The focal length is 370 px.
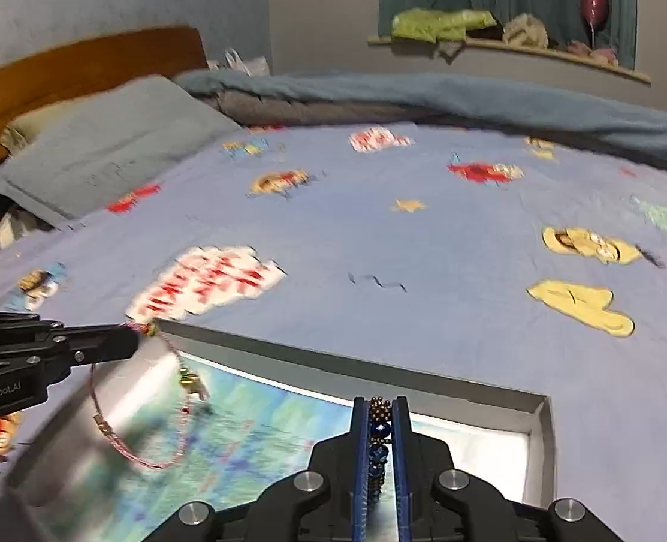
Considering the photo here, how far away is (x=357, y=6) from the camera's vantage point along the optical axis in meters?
1.78

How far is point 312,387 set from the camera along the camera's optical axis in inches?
8.88

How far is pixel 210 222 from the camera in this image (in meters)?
0.52

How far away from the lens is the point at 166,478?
0.605ft

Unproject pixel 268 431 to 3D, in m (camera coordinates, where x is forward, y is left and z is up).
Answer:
(0.208, 0.042, -0.096)

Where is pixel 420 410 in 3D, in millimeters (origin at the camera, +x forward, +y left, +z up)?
(194, -49, -78)

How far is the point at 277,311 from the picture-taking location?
314 mm

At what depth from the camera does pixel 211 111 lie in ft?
3.60

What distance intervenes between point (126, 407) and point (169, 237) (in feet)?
0.98

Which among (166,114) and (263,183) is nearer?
(263,183)

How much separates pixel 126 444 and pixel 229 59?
2.06m

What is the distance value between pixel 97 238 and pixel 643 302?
28.62 inches

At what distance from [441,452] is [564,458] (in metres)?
0.14

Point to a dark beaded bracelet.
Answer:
(380, 437)

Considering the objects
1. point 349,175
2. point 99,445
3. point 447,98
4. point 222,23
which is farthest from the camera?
point 222,23

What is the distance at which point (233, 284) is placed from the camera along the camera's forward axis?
1.176 feet

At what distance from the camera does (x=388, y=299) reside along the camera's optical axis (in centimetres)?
30.6
